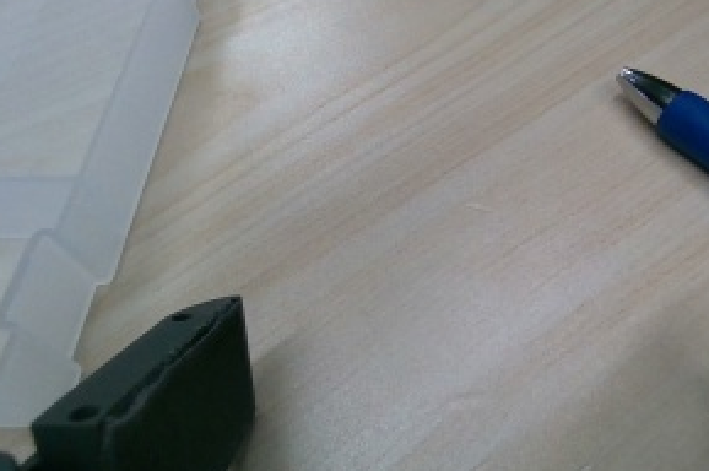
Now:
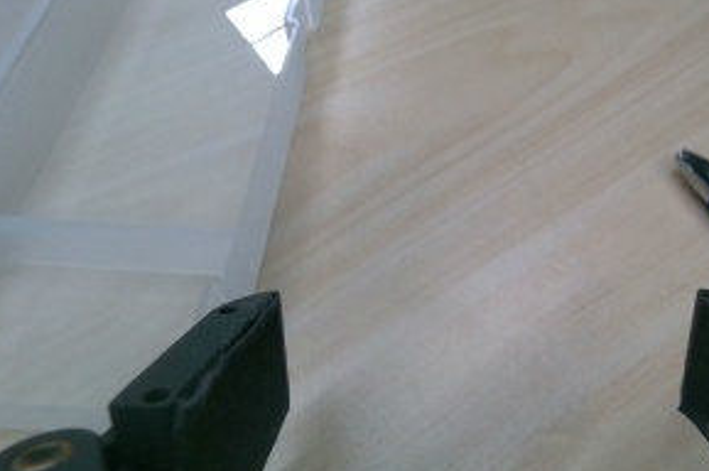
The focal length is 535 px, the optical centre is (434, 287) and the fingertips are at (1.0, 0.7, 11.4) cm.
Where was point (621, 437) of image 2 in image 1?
[554, 398]
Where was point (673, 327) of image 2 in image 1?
[617, 268]
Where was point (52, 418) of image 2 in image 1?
out of view
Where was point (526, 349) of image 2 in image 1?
[441, 302]
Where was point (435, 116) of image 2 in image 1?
[345, 52]
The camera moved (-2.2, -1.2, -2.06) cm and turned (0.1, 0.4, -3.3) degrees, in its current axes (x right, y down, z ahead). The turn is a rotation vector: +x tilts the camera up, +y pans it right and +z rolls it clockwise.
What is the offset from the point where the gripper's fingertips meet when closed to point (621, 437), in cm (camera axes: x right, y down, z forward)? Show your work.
Same point in image 1: (554, 398)
Lens distortion: small
With the camera's turn undone = (554, 398) rotated by (-0.1, -0.4, 3.3) degrees = (544, 405)
Shift in x = 544 - 621 = -77 px
Pixels from centre = 544 - 434 = 110 px
Depth = (focal length * move right - pixels from centre * move ahead) / shift = (535 * (-2.2) - 110 * (-2.06)) / (-77) = (-1177 - (-226.6)) / (-77) = -950.4 / (-77) = 12.3 cm
Right of the camera = (x - centre x) * depth / focal length = (621 - 434) * 12.3 / 535 = 4.3 cm
Down from the camera = (y - centre y) * depth / focal length = (437 - 287) * 12.3 / 535 = 3.4 cm
Offset = (right, down, depth) - fingertips = (4.3, 3.4, 12.3) - (1.0, 0.7, 11.4) = (3.3, 2.7, 0.9) cm
Between the fingers? no
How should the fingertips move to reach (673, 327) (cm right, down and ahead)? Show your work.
Same point in image 1: (617, 268)
Lens distortion: small
With the camera's turn undone = (617, 268) rotated by (-0.1, -0.4, 3.3) degrees = (614, 279)
Shift in x = 614 - 673 = -59 px
Pixels from centre = 614 - 434 = 180 px
Depth = (focal length * move right - pixels from centre * move ahead) / shift = (535 * (-2.2) - 180 * (-2.06)) / (-59) = (-1177 - (-370.8)) / (-59) = -806.2 / (-59) = 13.7 cm
Right of the camera = (x - centre x) * depth / focal length = (673 - 434) * 13.7 / 535 = 6.1 cm
Down from the camera = (y - centre y) * depth / focal length = (327 - 287) * 13.7 / 535 = 1.0 cm
Offset = (right, down, depth) - fingertips = (6.1, 1.0, 13.7) - (1.0, 0.7, 11.4) = (5.1, 0.3, 2.3) cm
Between the fingers? no
